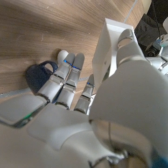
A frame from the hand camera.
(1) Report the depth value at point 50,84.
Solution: 107 mm
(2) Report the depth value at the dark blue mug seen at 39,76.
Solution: 293 mm
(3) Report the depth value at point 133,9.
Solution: 589 mm
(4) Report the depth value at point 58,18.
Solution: 301 mm
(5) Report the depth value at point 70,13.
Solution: 319 mm
